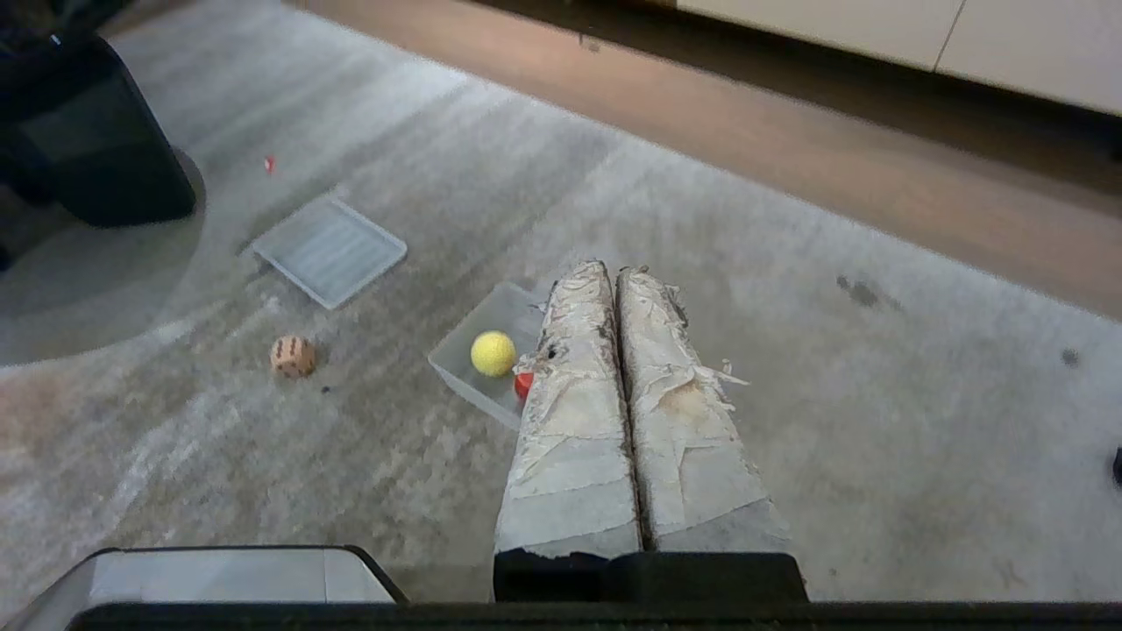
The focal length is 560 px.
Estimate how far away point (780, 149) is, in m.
1.185
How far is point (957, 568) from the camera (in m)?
0.671
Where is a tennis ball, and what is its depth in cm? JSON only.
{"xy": [493, 347], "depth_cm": 84.2}
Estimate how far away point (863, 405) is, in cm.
80.1
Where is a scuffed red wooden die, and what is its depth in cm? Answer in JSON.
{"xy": [294, 351], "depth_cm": 88.0}
